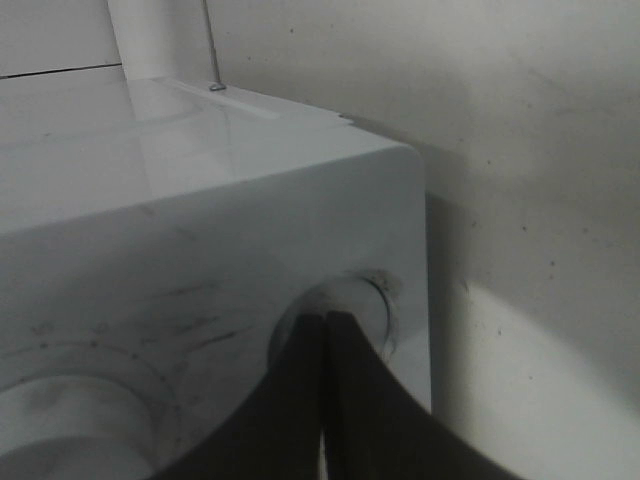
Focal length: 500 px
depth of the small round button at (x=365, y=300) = 0.123 metres
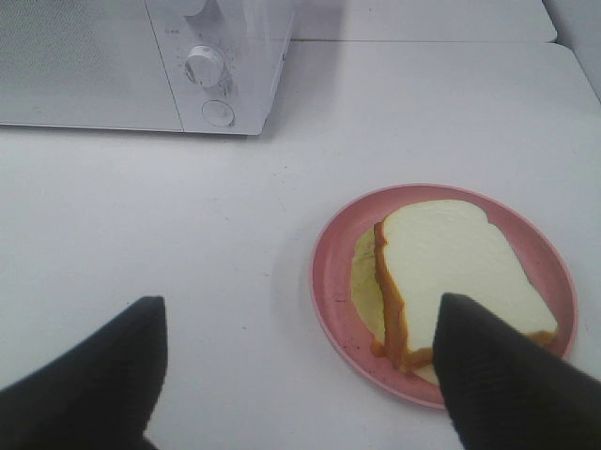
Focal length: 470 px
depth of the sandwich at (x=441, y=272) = 0.362 metres
